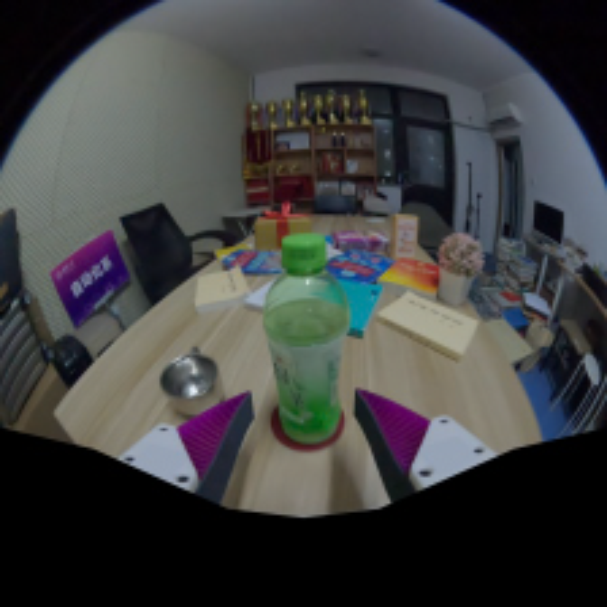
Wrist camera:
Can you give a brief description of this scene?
A gripper reaches over a light wooden table in an office-like room. The table holds a drink, a metal cup, a potted plant and various books and papers. Behind it are chairs and a shelf unit topped with a row of gold trophies.
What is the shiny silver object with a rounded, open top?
A metal cup
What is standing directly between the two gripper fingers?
A green plastic bottle
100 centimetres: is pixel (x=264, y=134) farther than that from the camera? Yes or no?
yes
